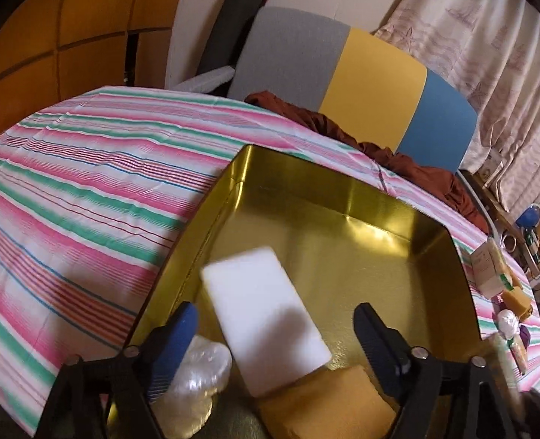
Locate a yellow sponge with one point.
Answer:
[324,417]

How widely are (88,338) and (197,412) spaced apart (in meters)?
0.10

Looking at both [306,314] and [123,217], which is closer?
[306,314]

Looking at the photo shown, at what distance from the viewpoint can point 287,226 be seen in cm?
23.4

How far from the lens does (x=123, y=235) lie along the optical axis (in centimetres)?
17.9

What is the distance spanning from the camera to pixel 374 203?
0.825 feet

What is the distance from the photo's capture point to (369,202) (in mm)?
252

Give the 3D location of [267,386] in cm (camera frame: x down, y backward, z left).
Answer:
(9.4, -10.6, 0.2)

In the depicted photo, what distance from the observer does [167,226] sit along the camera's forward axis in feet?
0.66

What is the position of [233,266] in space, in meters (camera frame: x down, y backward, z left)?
(0.033, -0.160, 0.026)

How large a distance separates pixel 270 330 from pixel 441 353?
0.20 meters

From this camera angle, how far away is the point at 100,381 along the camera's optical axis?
0.154 feet

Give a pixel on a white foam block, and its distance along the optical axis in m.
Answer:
(265, 316), 0.139 m

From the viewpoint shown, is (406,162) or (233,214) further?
(406,162)

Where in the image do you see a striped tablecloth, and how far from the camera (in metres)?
[88,188], 0.204 metres

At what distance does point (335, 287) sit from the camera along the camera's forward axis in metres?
0.20

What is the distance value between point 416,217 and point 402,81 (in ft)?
2.70

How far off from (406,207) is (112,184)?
1.140 feet

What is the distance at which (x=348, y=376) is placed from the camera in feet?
0.34

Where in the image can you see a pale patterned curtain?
(501,54)

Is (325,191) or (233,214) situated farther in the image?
(325,191)
